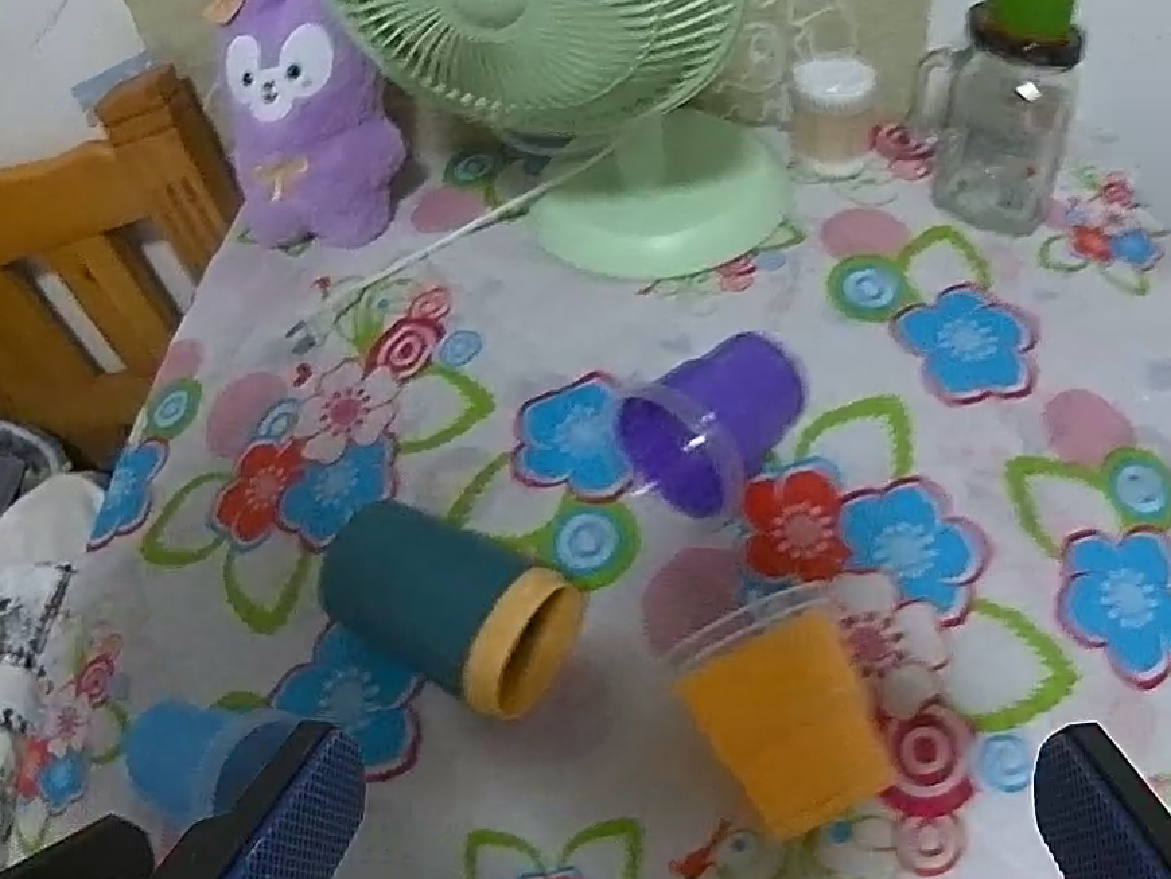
whats closer to the camera the purple plush rabbit at (318, 156) or the purple cup at (700, 430) Answer: the purple cup
Give me the longest visible dimension of the purple cup at (700, 430). Answer: 3.6 inches
